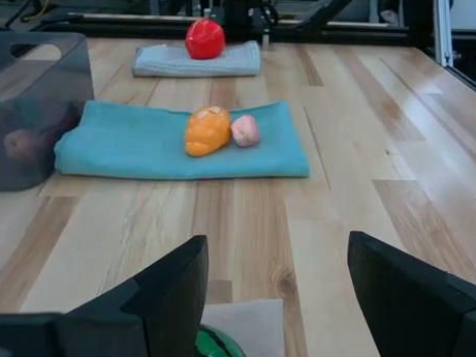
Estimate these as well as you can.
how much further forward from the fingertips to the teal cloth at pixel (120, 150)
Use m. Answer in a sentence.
The approach-axis offset between the TCP and the teal cloth at pixel (120, 150) is 0.217 metres.
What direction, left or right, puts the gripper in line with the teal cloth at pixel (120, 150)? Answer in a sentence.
From the hand's current position, the teal cloth at pixel (120, 150) is to the left.
